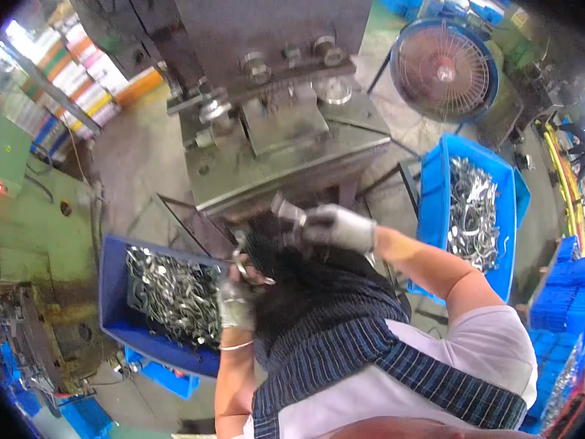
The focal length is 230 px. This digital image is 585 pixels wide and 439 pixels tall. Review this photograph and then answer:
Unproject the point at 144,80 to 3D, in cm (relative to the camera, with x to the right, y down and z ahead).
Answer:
(-117.7, -107.6, 122.4)

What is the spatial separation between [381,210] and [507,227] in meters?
0.761

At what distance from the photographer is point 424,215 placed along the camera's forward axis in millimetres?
599

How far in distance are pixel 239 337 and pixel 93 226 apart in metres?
1.477

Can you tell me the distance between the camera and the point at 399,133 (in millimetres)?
1193

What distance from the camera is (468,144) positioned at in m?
0.517

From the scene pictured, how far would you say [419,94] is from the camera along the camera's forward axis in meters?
0.713

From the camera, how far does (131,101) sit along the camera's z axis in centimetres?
118.0

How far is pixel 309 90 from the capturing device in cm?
37.3

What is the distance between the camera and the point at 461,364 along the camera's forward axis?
127mm

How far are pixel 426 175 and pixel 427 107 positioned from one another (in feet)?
1.200

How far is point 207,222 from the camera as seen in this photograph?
125.4 centimetres

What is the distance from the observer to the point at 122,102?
1.136 m

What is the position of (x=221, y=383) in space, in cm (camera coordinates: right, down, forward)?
(-12.6, 28.5, 30.0)

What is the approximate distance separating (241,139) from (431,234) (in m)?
0.542

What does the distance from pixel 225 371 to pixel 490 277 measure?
31.86 inches

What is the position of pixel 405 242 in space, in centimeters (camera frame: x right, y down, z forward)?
(17.5, 3.7, 31.6)
